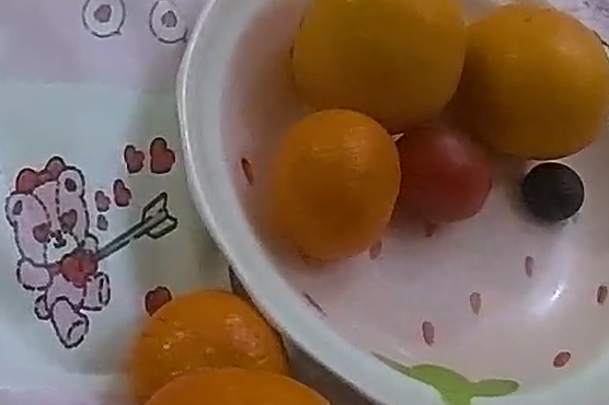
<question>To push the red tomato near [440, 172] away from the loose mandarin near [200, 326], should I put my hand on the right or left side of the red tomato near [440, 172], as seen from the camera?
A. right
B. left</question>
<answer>B.</answer>
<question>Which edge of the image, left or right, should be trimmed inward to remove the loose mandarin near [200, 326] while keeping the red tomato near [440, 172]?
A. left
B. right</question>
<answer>A.</answer>
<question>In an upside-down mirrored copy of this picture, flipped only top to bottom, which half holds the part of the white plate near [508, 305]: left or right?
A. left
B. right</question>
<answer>B.</answer>
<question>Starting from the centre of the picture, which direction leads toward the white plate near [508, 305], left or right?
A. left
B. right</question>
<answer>B.</answer>
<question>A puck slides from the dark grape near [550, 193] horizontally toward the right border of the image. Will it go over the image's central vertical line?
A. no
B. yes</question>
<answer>A.</answer>
